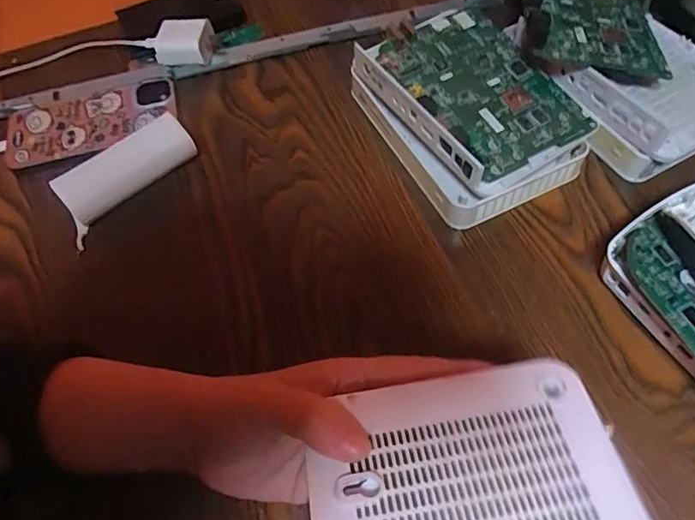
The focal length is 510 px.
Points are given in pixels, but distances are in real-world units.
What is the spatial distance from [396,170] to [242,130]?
0.132 meters

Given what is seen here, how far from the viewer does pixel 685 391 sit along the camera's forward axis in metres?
0.299

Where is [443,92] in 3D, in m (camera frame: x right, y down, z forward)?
(0.072, -0.126, 0.379)

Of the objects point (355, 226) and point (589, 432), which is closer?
point (589, 432)

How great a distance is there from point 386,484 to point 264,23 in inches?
18.66

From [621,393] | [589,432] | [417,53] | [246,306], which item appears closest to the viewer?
[589,432]

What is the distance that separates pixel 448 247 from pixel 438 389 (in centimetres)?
16.0

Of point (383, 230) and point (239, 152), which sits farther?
point (239, 152)

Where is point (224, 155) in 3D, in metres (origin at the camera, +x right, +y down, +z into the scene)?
(-0.097, -0.083, 0.400)

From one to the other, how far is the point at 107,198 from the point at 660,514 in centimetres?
40.6

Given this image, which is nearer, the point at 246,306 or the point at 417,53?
the point at 246,306

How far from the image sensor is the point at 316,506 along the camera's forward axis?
18.3 centimetres

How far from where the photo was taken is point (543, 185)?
36.1cm

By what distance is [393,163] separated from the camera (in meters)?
0.388

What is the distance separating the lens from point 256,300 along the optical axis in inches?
13.81

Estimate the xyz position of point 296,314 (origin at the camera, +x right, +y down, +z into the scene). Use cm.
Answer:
(-3.5, 3.7, 34.1)

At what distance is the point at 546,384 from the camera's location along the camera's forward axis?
209 mm

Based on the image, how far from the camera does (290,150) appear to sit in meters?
0.401

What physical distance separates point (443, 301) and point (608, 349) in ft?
0.348

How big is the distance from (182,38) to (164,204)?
14.9 centimetres

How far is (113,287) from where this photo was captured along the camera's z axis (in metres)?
0.359

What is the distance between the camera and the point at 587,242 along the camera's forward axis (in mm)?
351

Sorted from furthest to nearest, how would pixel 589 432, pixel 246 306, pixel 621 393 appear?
pixel 246 306 → pixel 621 393 → pixel 589 432
